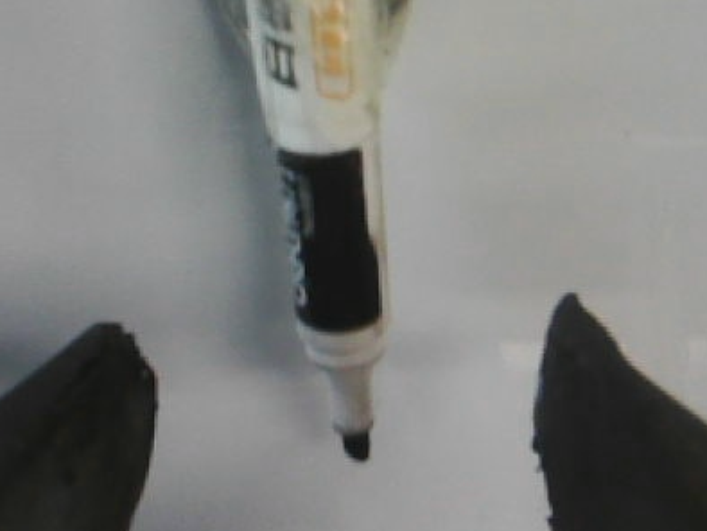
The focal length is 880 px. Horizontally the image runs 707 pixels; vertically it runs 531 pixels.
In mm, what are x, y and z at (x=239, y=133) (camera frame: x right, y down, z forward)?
(-20, -23, 149)

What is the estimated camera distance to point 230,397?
0.586 ft

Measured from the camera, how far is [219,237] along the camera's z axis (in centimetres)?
15.9

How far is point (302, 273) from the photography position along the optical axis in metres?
0.137

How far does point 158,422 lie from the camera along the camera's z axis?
0.592 ft

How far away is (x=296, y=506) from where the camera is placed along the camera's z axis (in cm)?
19.6

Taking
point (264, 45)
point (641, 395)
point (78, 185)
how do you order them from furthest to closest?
point (78, 185) → point (264, 45) → point (641, 395)

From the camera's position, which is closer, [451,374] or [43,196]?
[43,196]

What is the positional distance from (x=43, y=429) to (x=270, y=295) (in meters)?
0.076

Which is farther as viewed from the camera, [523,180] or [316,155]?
[523,180]

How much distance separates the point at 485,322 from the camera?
0.173 metres

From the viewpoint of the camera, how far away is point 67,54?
0.139m

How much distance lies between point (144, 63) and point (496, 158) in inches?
2.45

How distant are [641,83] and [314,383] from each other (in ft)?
0.275

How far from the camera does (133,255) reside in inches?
6.29

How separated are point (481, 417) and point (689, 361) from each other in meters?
0.043

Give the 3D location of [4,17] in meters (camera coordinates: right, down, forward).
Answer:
(-0.055, -0.039, 0.135)

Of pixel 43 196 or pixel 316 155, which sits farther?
pixel 43 196

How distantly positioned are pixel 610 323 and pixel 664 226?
0.89 inches

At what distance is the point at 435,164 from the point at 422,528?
9.0 centimetres

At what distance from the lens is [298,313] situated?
0.144 m

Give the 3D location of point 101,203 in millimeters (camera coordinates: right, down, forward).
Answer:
(-44, -11, 154)

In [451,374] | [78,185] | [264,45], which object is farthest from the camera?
[451,374]
